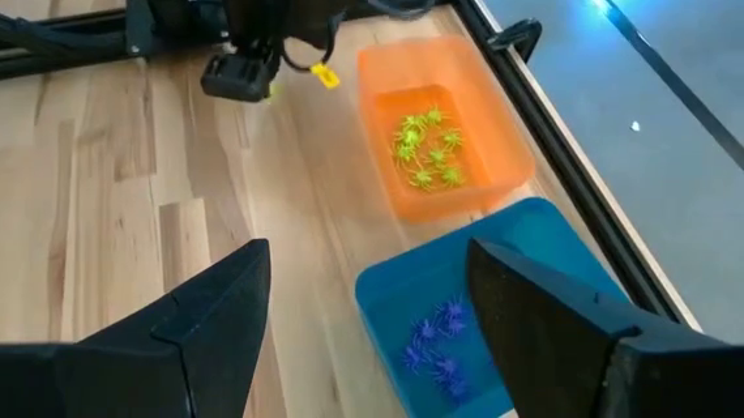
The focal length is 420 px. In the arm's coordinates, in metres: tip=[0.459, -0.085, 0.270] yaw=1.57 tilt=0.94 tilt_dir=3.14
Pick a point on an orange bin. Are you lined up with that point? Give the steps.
Orange bin: at (480, 103)
Where the gripper would land, going straight down: (349, 392)
Error right in the image ≈ 0.151 m
Error up in the image ≈ 0.285 m
Image right, in the arm's axes = (cos(yaw), sin(yaw)) = (cos(1.57), sin(1.57)) = (0.001, 1.000)
Image up, in the arm's axes = (-sin(yaw), cos(yaw)) = (-1.000, 0.001)
Move = error right × image right + error up × image up = 0.151 × (0.001, 1.000) + 0.285 × (-1.000, 0.001) = (-0.285, 0.151) m
Target = tip + move = (0.459, -0.085) + (-0.285, 0.151) = (0.174, 0.066) m
Distance to move = √((-0.285)² + 0.151²) = 0.323 m
Lined up (within 0.02 m)? 0.323 ≥ 0.02, so no
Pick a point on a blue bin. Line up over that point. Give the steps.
Blue bin: at (561, 255)
Where the gripper would land, going straight down: (349, 392)
Error right in the image ≈ 0.181 m
Error up in the image ≈ 0.099 m
Image right, in the arm's axes = (cos(yaw), sin(yaw)) = (cos(1.57), sin(1.57)) = (0.001, 1.000)
Image up, in the arm's axes = (-sin(yaw), cos(yaw)) = (-1.000, 0.001)
Move = error right × image right + error up × image up = 0.181 × (0.001, 1.000) + 0.099 × (-1.000, 0.001) = (-0.099, 0.181) m
Target = tip + move = (0.459, -0.085) + (-0.099, 0.181) = (0.360, 0.096) m
Distance to move = √((-0.099)² + 0.181²) = 0.206 m
Lined up before the move (within 0.02 m)? 0.206 ≥ 0.02, so no
